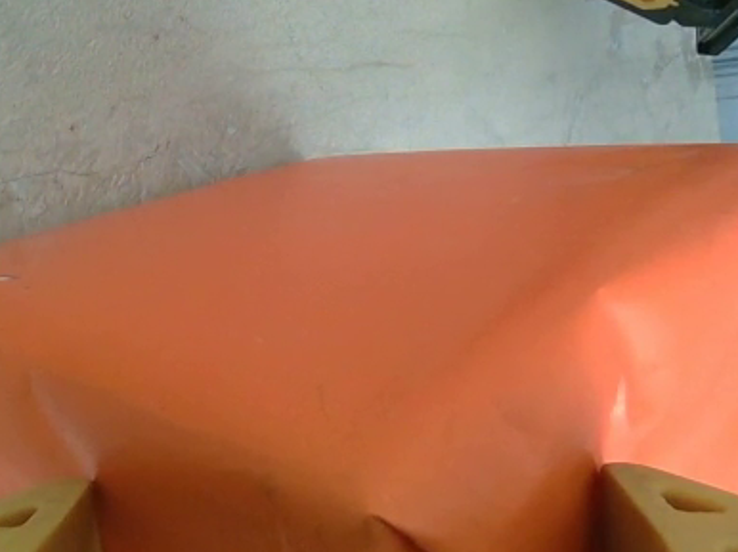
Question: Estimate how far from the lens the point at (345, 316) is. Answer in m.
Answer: about 0.10 m

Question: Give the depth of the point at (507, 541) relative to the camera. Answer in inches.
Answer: about 3 in

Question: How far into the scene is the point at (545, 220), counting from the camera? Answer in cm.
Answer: about 12 cm

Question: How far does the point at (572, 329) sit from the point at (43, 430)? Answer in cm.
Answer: about 7 cm

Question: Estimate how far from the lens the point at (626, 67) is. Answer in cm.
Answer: about 46 cm

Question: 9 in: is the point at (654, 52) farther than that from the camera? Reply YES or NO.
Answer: YES

